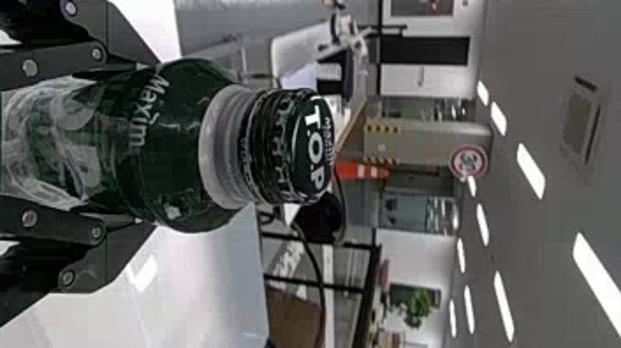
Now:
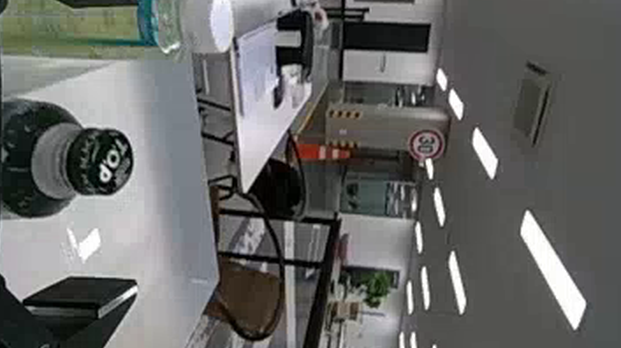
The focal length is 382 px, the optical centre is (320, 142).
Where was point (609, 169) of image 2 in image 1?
out of view
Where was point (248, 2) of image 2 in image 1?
[290, 39]
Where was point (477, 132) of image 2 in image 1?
[522, 148]
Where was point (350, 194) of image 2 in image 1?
[389, 209]
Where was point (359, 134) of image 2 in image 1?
[398, 150]
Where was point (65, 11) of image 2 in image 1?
hidden
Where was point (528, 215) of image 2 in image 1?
[580, 238]
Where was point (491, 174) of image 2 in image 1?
[539, 193]
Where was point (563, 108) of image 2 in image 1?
[617, 125]
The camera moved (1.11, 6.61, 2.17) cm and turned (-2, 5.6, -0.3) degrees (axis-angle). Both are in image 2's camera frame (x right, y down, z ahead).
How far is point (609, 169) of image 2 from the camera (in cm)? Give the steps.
In image 1: out of view, so can't triangulate
Depth by eye ≈ 268.0 cm
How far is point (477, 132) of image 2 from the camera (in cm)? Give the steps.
In image 1: (522, 148)
Lens distortion: small
With the camera's turn undone = (522, 148) rotated by (2, -5.6, 0.3) degrees = (476, 136)
Shift in y = 136 − 132 = 4 px, too small to triangulate
Depth by eye ≈ 601.4 cm
